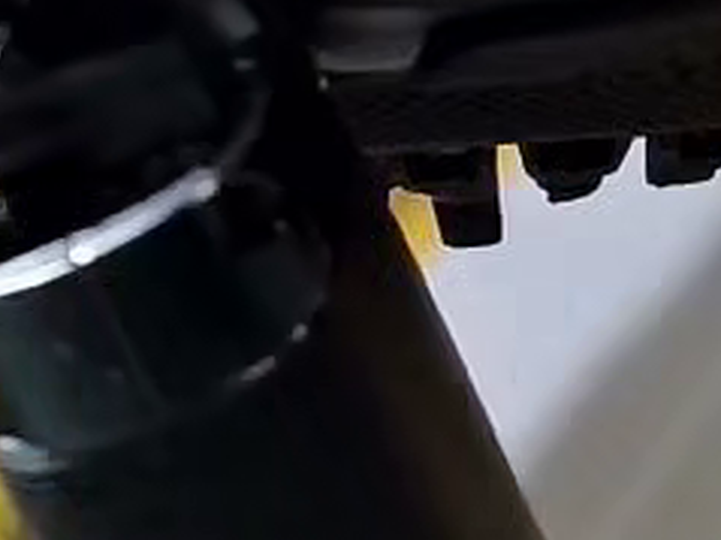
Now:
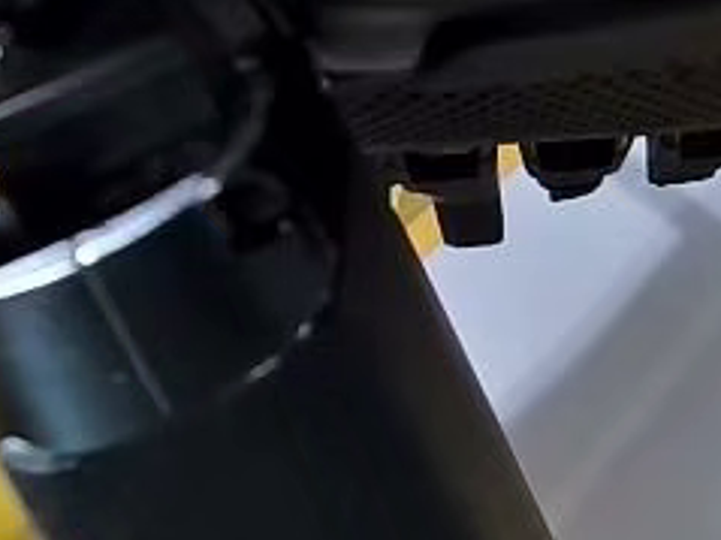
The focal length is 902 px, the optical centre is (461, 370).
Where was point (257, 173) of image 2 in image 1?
on the gripper
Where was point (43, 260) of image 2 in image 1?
on the gripper
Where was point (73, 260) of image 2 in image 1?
on the gripper
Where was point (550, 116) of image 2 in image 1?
on the gripper
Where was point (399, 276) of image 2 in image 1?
on the gripper
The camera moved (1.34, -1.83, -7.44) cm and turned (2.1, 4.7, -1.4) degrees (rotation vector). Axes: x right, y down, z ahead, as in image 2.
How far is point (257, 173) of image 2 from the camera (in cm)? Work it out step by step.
Match in image 1: it moves with the camera, so can't triangulate
Depth ~ 5.1 cm
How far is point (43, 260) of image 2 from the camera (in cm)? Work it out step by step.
Match in image 1: it moves with the camera, so can't triangulate
Depth ~ 5.0 cm
